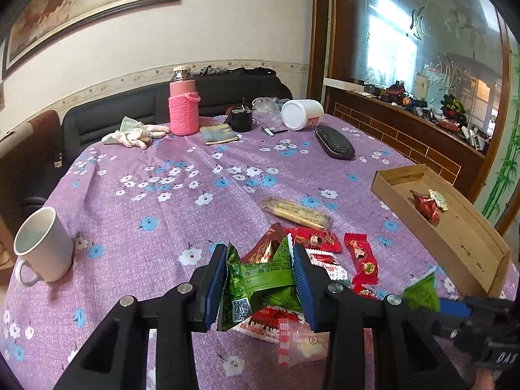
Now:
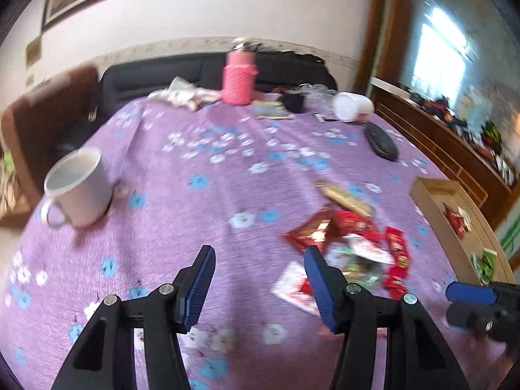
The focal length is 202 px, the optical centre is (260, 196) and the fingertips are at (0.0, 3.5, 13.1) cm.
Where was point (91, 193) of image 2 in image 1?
[53, 250]
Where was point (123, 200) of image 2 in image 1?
[84, 252]
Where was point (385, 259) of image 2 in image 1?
[345, 270]
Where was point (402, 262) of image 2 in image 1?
[367, 269]
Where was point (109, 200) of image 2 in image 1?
[71, 253]
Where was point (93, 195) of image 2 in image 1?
[56, 251]
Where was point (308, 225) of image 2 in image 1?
[256, 251]
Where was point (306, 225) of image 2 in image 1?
[254, 251]
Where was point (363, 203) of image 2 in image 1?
[317, 214]
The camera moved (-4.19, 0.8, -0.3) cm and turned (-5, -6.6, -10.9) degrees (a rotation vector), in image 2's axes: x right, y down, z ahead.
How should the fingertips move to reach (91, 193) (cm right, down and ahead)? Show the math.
Same point in image 1: (53, 250)
Lens distortion: too large to triangulate
Depth by eye ≈ 16.0 cm
Right of the camera ≈ -18.2 cm
Down from the camera ≈ -0.3 cm
From the fingertips = (right, down, depth) − fingertips = (-18.2, -0.3, 16.0) − (0.0, 3.5, 13.1) = (-18.2, -3.8, 2.9) cm
Between the fingers? no
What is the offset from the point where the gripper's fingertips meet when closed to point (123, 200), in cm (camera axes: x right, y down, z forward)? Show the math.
Same point in image 1: (84, 252)
Lens distortion: too large to triangulate
Depth by eye ≈ 20.7 cm
Right of the camera ≈ -16.8 cm
Down from the camera ≈ 0.4 cm
From the fingertips = (right, down, depth) − fingertips = (-16.8, 0.4, 20.7) − (0.0, 3.5, 13.1) = (-16.8, -3.1, 7.6) cm
Between the fingers? no
